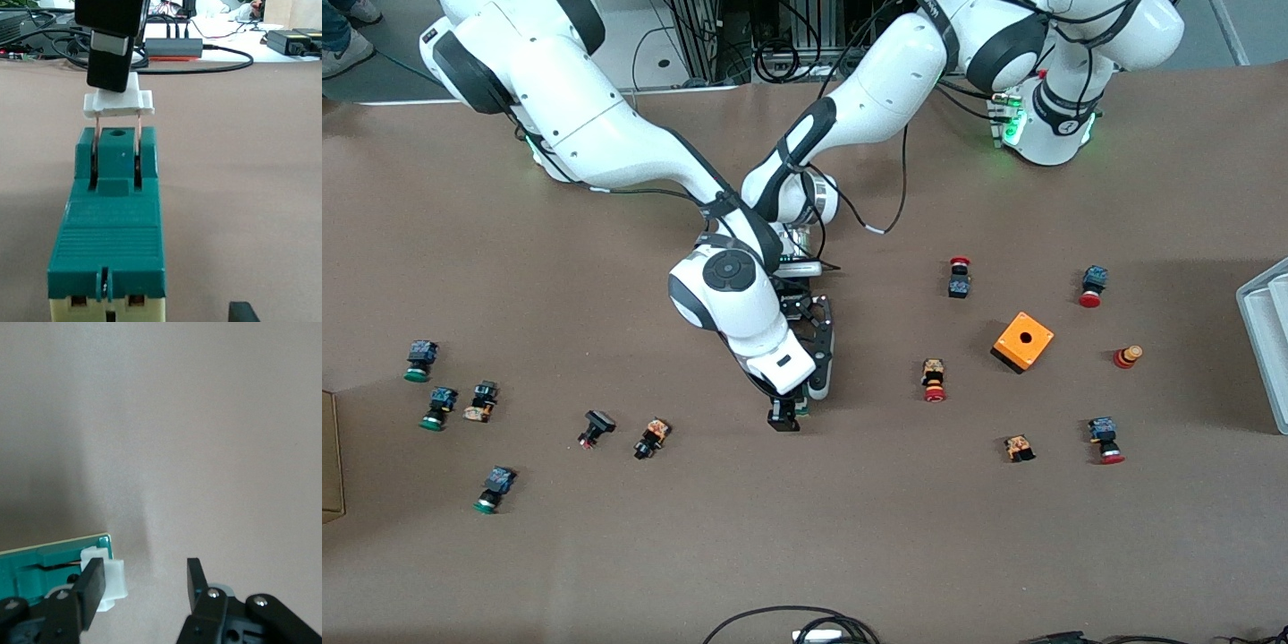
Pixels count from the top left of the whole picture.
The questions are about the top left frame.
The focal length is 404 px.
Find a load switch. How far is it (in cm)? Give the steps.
Location: (110, 247)
Edges: (59, 228), (161, 226)
Apparent size = sqrt((161 - 59)^2 + (228 - 226)^2) = 102 px
Actual size ≈ 4.2 cm
Depth = focal length * actual size / apparent size = 404 * 4.2 / 102 = 16.6 cm
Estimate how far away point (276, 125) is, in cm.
36.1
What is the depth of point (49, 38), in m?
0.639
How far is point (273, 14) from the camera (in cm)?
108.5
